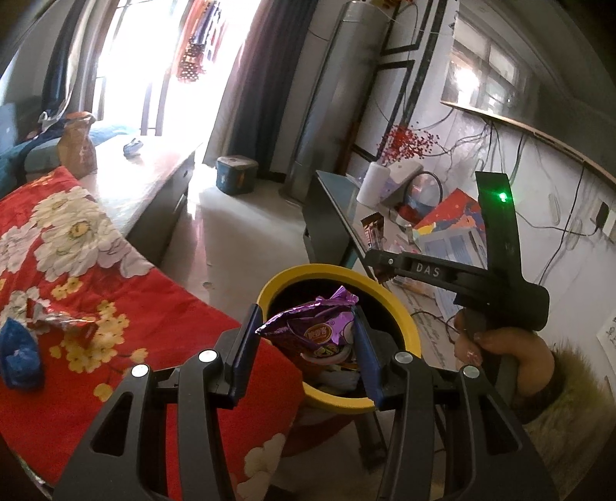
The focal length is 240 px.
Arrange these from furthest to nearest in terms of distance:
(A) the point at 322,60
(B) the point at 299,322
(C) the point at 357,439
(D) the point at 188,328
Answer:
(A) the point at 322,60 → (C) the point at 357,439 → (D) the point at 188,328 → (B) the point at 299,322

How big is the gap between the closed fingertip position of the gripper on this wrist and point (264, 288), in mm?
227

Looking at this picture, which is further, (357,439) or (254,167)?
(254,167)

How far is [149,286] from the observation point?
8.41 inches

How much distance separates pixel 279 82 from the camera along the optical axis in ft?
4.961

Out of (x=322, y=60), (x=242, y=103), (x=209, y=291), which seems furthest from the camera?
(x=242, y=103)

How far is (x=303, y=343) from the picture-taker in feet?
0.341

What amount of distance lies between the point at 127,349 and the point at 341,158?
1.901 m

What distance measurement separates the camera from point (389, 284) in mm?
585

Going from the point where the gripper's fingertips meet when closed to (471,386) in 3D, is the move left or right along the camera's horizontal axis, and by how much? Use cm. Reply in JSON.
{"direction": "right", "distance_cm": 5.4}

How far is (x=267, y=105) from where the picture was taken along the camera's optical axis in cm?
160.9

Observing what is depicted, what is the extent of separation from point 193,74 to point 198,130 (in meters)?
0.757

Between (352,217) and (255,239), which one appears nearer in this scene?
(352,217)

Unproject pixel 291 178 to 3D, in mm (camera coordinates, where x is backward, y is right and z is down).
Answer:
(-1829, -123, -596)

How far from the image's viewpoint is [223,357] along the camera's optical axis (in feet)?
0.249

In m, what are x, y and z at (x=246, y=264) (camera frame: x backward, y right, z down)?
(-1.164, -0.304, 0.059)

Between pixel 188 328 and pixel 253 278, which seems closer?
pixel 188 328

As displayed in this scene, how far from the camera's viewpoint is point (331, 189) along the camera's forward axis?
1082mm

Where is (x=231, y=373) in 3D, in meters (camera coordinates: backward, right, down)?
(-0.069, -0.025, 0.040)

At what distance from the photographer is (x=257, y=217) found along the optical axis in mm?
1559

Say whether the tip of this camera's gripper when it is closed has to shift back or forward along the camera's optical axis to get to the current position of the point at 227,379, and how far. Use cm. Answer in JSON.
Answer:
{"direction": "back", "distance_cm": 6.3}

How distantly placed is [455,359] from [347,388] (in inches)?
10.23

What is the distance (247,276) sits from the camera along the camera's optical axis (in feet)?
3.622

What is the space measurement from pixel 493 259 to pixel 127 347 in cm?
29.9

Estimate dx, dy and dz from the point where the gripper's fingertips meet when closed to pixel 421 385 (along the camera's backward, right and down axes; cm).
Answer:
(7.2, 3.6, 0.6)

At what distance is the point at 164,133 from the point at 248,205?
1.402m

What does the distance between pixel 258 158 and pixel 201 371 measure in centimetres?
205.8
